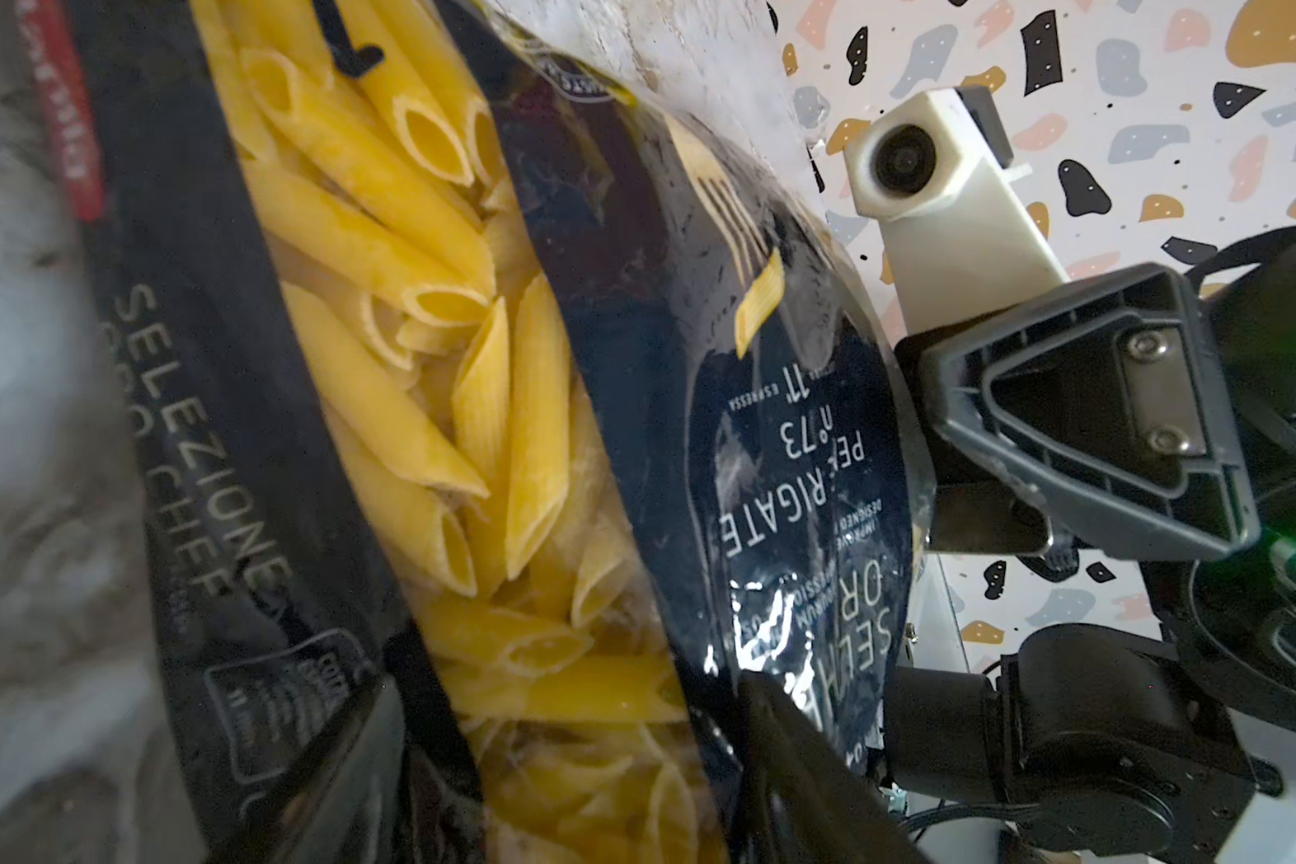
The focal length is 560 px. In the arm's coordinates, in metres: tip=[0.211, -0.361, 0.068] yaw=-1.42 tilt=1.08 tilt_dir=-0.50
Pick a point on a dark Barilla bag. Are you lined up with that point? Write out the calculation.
Dark Barilla bag: pixel (322, 165)
Where the gripper would land if it went straight down: (569, 719)
Error right in the image: about -0.052 m
Error up in the image: about 0.074 m
Image right, in the arm's axes = (cos(yaw), sin(yaw)) = (cos(-1.42), sin(-1.42)) = (0.150, -0.989)
Image up, in the arm's axes = (-sin(yaw), cos(yaw)) = (0.989, 0.150)
Move = error right * image right + error up * image up = -0.052 * (0.150, -0.989) + 0.074 * (0.989, 0.150) = (0.065, 0.063) m
Target = tip + move = (0.211, -0.361) + (0.065, 0.063) = (0.276, -0.298) m
Length of the move = sqrt(0.065^2 + 0.063^2) = 0.091 m
Lined up (within 0.02 m)? 0.091 >= 0.02, so no
